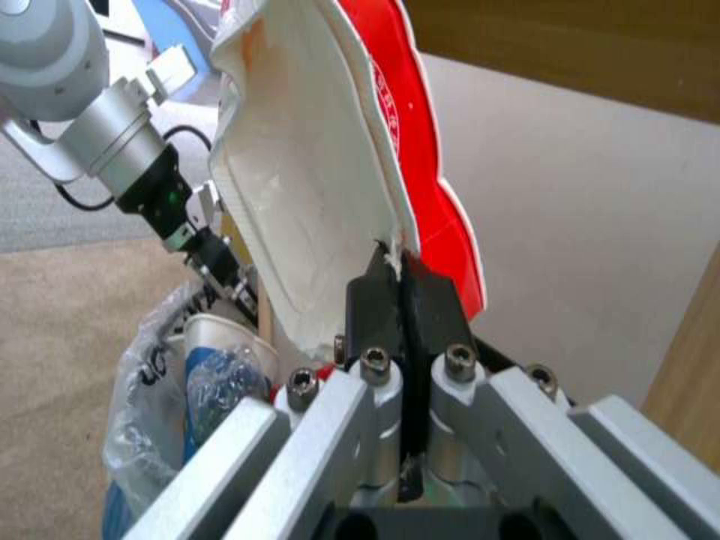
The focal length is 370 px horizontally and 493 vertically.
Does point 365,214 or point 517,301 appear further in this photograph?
point 517,301

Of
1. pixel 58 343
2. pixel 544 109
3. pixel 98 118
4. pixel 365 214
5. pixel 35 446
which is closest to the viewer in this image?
pixel 365 214

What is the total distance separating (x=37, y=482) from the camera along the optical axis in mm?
475

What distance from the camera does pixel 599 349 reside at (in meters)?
0.82

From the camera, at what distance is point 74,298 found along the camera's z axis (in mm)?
770

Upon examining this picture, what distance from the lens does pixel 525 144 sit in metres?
0.85

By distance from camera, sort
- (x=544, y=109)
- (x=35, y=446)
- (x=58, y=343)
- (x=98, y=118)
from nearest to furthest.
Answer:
(x=98, y=118), (x=35, y=446), (x=58, y=343), (x=544, y=109)

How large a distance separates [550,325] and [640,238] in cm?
23.3

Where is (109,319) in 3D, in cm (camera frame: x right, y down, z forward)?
(-51.5, 7.8, 74.7)

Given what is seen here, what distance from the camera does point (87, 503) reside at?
480 mm

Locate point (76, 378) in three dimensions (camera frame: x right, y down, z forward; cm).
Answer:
(-48.0, 14.0, 61.5)

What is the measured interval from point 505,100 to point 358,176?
0.84m

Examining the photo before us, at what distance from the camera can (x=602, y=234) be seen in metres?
0.78

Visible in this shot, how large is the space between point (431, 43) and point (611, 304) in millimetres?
582

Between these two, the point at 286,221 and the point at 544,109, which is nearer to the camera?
the point at 286,221

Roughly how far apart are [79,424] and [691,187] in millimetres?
1111

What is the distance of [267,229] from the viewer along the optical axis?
17.1 centimetres

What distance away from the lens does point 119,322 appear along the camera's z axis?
0.75 meters

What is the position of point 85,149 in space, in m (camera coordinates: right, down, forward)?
(-0.217, -0.071, 0.286)

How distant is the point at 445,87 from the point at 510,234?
331mm

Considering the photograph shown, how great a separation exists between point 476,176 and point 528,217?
0.15m

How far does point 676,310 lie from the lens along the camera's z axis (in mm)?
727
